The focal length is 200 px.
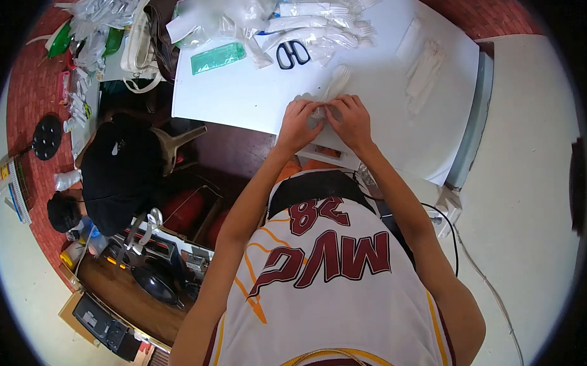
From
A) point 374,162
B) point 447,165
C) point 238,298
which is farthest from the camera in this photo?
point 447,165

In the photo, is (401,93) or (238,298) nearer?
(238,298)

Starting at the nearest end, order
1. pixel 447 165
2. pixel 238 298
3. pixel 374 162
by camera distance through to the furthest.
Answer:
pixel 238 298 < pixel 374 162 < pixel 447 165

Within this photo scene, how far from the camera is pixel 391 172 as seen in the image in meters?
0.40

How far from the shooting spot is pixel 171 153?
3.354 ft

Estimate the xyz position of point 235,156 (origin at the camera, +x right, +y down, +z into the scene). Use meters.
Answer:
(-0.444, -0.201, 1.447)

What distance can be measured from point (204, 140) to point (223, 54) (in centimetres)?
109.9

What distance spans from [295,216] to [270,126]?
271 millimetres

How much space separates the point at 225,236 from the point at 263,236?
85 mm

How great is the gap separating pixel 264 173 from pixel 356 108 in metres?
0.26

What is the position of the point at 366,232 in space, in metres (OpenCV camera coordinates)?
(0.119, 0.080, 0.296)

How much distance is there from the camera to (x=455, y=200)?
0.50m

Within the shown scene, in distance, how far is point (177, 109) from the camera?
1.641ft

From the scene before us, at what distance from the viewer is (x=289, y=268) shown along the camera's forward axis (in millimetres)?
252

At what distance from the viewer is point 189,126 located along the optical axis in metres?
1.37

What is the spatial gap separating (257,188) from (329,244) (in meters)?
0.22

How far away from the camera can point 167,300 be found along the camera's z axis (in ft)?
2.74

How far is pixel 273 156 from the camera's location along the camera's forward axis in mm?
462

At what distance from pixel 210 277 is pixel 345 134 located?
41.3 cm

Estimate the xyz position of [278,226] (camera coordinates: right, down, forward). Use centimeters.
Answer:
(-2.8, 8.3, 36.2)

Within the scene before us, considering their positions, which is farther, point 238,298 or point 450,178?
point 450,178

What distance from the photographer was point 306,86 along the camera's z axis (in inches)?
18.12
